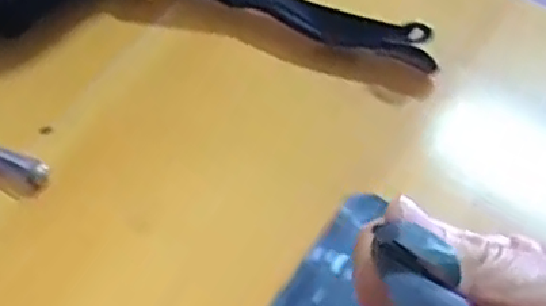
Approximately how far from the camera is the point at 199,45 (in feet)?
1.582

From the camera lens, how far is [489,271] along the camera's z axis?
22.0 cm

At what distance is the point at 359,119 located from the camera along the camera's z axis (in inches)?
18.44

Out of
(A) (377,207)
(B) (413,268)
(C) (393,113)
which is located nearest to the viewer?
(B) (413,268)

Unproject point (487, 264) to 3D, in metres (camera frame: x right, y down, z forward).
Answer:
(0.060, 0.031, 0.222)

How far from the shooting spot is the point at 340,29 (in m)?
0.465

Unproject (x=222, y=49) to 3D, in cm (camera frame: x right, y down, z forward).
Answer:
(-3.1, -6.3, 47.9)

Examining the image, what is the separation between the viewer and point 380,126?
466mm

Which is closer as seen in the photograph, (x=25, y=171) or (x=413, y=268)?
(x=413, y=268)

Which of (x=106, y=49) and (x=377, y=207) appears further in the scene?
(x=106, y=49)

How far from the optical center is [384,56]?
1.486 feet

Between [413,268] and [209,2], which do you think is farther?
[209,2]

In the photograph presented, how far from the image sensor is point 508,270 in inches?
8.74

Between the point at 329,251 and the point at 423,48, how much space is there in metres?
0.130

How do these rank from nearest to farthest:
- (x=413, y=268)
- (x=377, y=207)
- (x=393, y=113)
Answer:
(x=413, y=268) < (x=377, y=207) < (x=393, y=113)

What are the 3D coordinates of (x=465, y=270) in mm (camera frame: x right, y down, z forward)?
(54, 32, 219)

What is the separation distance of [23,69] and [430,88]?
24.8cm

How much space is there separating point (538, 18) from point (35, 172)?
1.039ft

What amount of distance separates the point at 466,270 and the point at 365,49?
25.4 centimetres

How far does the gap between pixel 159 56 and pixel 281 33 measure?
78 millimetres

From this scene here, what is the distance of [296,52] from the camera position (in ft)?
1.533

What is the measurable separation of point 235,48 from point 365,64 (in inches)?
3.16

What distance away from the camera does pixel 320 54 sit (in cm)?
46.4
